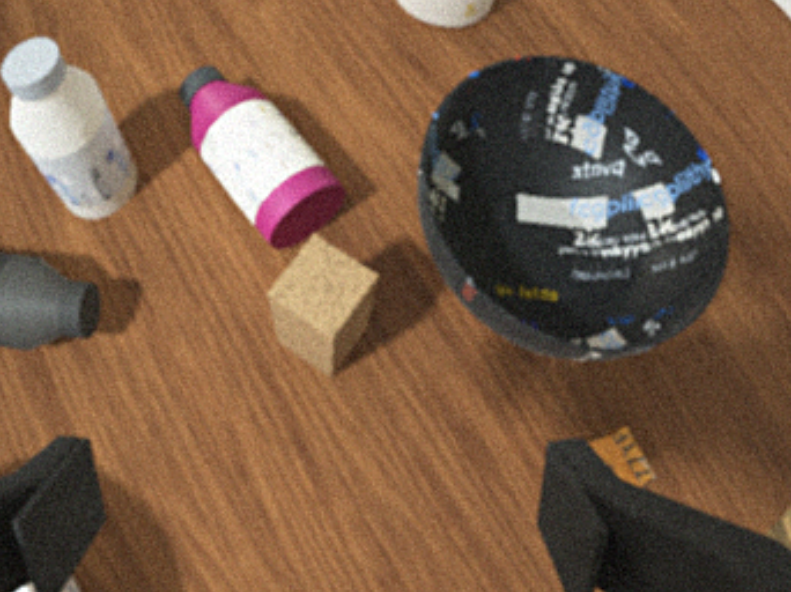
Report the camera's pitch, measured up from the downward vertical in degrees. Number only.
21
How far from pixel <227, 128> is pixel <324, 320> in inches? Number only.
5.2
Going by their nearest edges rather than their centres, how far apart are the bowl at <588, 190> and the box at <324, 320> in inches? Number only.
1.2
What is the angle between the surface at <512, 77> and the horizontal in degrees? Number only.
84
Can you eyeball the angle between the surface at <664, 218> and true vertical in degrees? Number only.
34
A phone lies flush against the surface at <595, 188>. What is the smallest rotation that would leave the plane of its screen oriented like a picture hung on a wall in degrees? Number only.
53
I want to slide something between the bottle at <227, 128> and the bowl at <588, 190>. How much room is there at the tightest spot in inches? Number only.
1.7
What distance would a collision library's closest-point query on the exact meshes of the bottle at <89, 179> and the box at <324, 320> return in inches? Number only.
5.1
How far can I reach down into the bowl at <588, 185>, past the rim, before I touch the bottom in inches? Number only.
3.0
